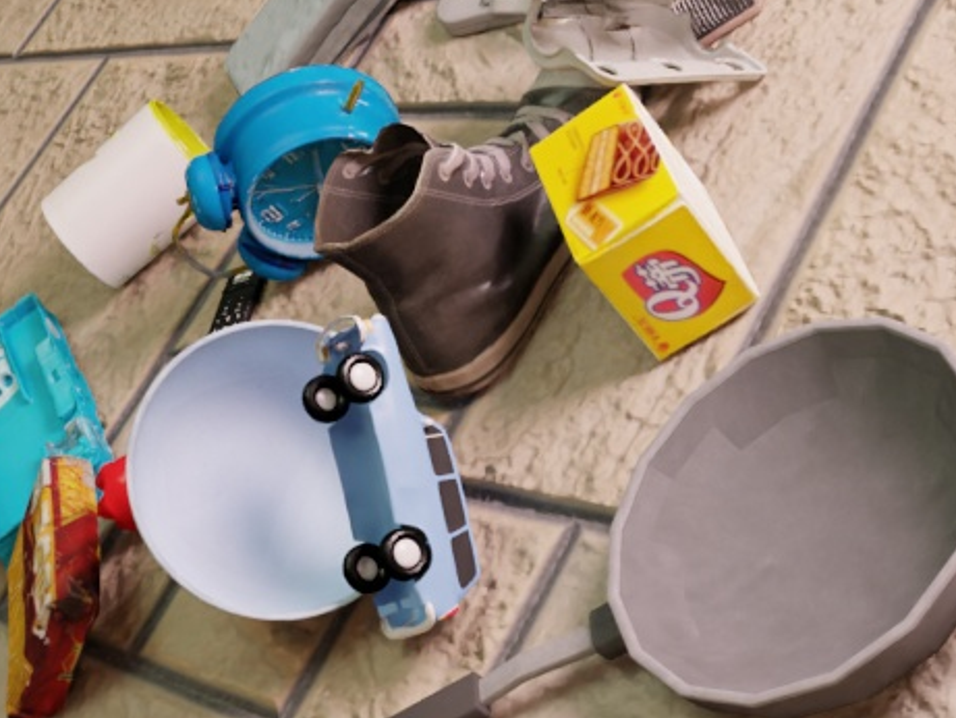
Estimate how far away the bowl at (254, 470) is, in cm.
96.7
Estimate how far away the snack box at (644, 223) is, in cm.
94.0
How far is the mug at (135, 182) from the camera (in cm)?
129.5
